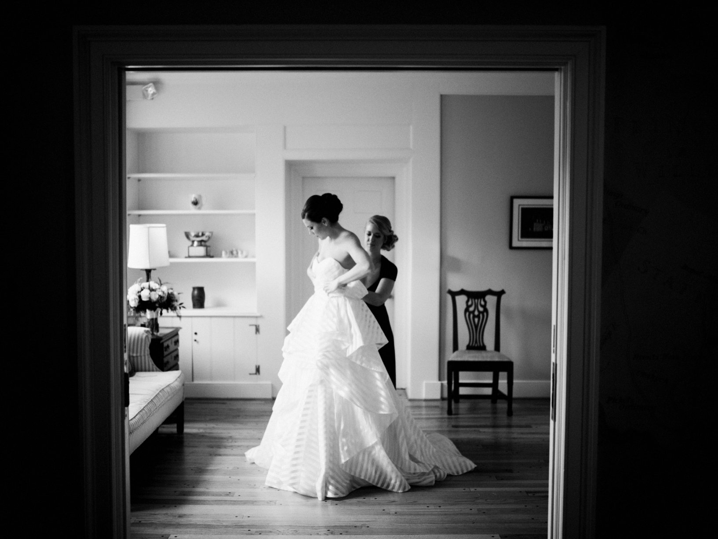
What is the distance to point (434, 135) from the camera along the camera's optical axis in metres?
5.20

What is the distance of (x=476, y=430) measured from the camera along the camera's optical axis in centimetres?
436

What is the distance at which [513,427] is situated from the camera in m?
4.46

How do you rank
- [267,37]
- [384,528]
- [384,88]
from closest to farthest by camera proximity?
1. [267,37]
2. [384,528]
3. [384,88]

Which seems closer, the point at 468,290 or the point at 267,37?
the point at 267,37

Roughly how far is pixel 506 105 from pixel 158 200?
339 centimetres

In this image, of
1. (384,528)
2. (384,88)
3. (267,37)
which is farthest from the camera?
(384,88)

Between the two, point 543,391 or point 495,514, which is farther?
point 543,391

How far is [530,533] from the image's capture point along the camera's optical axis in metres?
2.72

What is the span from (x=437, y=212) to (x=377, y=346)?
7.09 feet

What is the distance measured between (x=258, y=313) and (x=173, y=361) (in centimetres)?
93

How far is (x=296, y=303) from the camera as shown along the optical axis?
563 cm

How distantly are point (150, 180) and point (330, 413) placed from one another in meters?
3.48

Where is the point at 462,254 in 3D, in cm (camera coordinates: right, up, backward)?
(94, 14, -533)

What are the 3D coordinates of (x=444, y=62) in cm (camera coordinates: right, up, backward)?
(27, 64, -181)

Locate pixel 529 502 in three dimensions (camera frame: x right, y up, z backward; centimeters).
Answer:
(89, -122, -306)

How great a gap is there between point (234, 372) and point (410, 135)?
2676 millimetres

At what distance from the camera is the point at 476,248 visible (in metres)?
5.33

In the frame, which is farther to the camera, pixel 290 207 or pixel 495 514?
pixel 290 207

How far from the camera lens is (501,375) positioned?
5.57 metres

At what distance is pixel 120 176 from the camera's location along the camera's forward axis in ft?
6.05

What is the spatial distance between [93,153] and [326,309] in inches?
72.1

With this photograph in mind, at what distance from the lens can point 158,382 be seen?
3800mm
